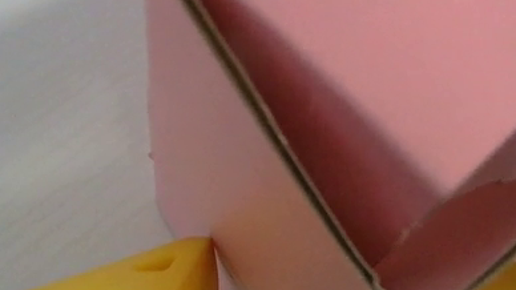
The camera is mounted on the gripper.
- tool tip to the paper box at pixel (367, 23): 5.3 centimetres.
